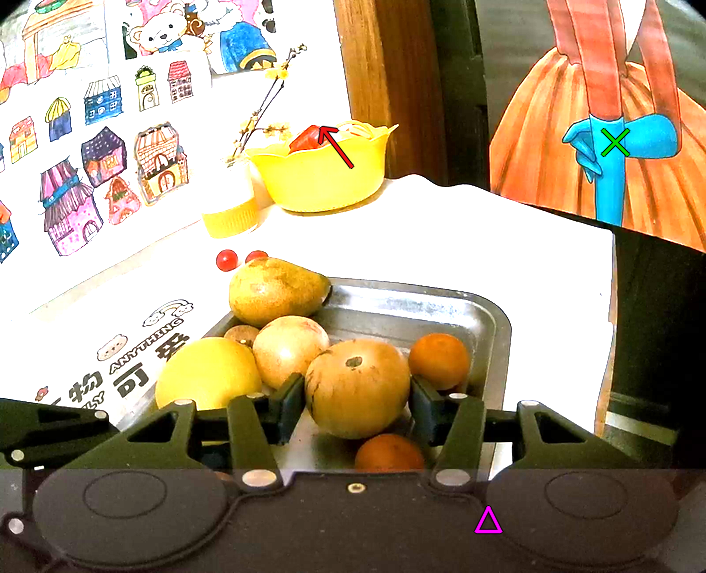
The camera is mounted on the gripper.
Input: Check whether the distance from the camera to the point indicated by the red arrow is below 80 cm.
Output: yes
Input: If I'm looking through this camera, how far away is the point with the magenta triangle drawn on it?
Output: roughly 4.4 cm
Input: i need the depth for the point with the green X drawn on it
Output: roughly 42.1 cm
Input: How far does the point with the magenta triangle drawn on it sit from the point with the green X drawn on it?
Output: roughly 69.2 cm
